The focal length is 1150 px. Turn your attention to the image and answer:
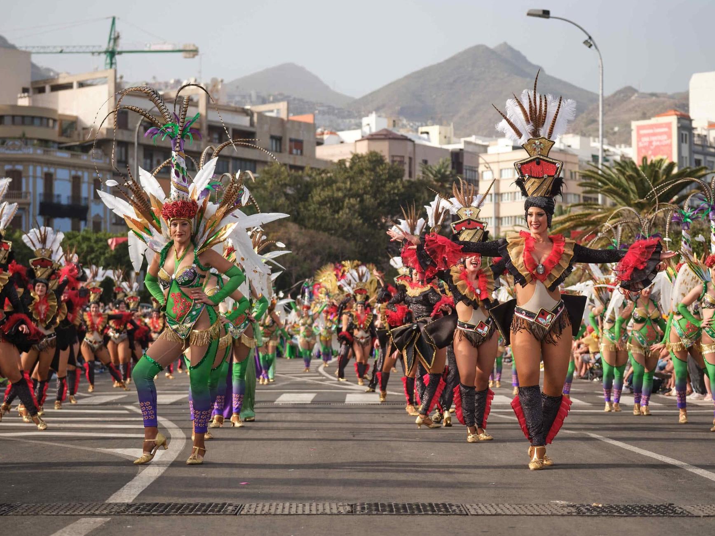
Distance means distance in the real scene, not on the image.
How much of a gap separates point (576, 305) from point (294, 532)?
443 centimetres

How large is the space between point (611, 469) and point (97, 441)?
540cm

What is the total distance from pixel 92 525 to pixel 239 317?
7.05 meters

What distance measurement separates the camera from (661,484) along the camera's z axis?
8.80m

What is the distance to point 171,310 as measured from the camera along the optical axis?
1041 cm

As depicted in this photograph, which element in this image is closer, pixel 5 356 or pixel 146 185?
pixel 146 185

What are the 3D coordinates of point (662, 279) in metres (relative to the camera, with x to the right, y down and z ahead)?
(4.33, 0.16, 16.26)

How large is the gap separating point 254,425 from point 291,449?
114 inches

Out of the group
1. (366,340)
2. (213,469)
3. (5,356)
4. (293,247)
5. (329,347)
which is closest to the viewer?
(213,469)

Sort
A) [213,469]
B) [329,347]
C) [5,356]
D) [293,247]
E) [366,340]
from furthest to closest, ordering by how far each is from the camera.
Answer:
1. [293,247]
2. [329,347]
3. [366,340]
4. [5,356]
5. [213,469]

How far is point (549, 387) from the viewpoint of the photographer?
405 inches

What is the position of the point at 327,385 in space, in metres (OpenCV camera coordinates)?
(-0.64, 2.53, 24.72)

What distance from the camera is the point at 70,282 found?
1723 cm

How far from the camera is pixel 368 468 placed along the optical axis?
9.83 m

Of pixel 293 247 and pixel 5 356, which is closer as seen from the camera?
pixel 5 356

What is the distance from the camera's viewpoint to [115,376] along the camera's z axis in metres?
24.1

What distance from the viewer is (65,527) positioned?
6932 millimetres

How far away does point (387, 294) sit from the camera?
19214 mm

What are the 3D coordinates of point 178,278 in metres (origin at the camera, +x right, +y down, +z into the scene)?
(-1.62, 0.10, 10.41)

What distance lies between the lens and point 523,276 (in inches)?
400

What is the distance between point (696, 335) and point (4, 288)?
8758mm

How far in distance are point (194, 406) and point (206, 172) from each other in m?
2.26

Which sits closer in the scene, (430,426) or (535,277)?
(535,277)
